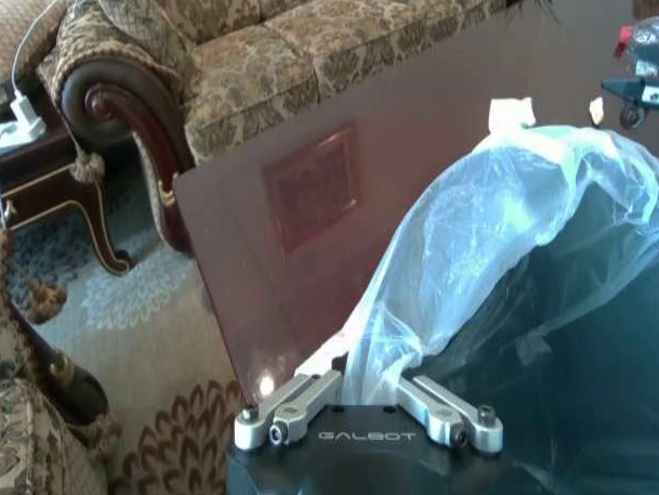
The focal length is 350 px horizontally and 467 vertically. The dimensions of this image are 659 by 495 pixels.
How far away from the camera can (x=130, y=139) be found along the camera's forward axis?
1.257 metres

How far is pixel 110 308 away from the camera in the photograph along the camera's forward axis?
4.672 ft

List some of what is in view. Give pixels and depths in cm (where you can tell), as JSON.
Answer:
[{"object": "bag", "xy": [506, 234]}, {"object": "side table", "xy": [31, 169], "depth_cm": 119.6}]

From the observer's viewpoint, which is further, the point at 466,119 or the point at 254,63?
the point at 254,63

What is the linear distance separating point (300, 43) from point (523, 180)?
145.5cm

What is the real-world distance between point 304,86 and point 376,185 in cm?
73.4

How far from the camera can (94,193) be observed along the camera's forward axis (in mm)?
1329

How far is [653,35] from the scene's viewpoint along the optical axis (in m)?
0.962

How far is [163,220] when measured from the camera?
1409mm

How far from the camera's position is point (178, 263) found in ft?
4.938

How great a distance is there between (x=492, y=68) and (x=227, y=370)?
1.105 m

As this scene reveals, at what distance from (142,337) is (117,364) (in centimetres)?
10.2

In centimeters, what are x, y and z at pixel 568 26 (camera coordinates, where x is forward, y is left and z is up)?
(114.5, -79.3, 54.9)

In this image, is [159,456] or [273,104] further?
[273,104]

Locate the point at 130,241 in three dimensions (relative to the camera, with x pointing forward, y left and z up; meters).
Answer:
(1.615, 0.902, 0.023)

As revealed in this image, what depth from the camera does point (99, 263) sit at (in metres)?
1.567

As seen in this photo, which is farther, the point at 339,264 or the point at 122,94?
the point at 122,94

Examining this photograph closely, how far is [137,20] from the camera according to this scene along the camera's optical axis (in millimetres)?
1208
